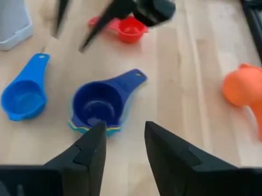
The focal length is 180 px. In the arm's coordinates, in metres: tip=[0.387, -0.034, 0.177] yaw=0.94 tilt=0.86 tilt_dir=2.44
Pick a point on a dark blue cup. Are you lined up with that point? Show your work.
Dark blue cup: pixel (96, 106)
Where the gripper would land, going straight down: (106, 166)
Error right in the image ≈ -0.018 m
Error up in the image ≈ 0.094 m
Image right, in the arm's axes = (cos(yaw), sin(yaw)) = (cos(0.94), sin(0.94)) = (0.590, 0.808)
Image up, in the arm's axes = (-sin(yaw), cos(yaw)) = (-0.808, 0.590)
Move = error right × image right + error up × image up = -0.018 × (0.590, 0.808) + 0.094 × (-0.808, 0.590) = (-0.087, 0.041) m
New position = tip + move = (0.387, -0.034) + (-0.087, 0.041) = (0.300, 0.007) m
Length of the move = √((-0.087)² + 0.041²) = 0.096 m
Lined up (within 0.02 m)? 0.096 ≥ 0.02, so no
